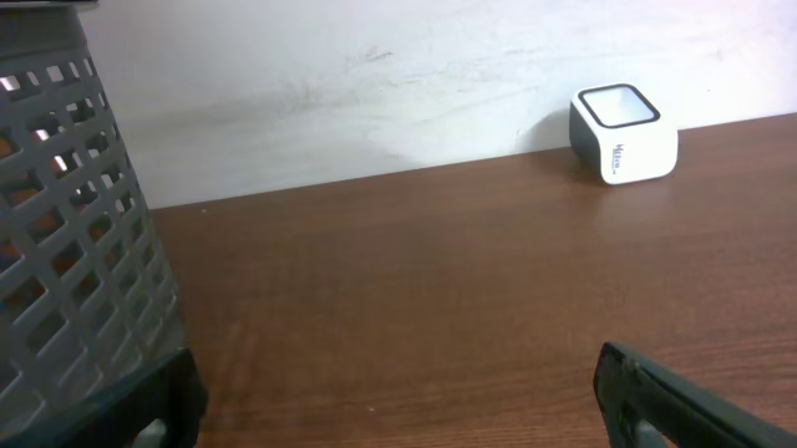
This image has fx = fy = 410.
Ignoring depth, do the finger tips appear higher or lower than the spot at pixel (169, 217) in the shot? Lower
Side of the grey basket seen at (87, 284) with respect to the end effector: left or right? Left
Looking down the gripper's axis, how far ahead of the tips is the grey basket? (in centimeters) 14 centimetres
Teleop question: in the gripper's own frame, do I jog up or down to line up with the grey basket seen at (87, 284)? Down
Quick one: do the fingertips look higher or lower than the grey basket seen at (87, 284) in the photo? Lower
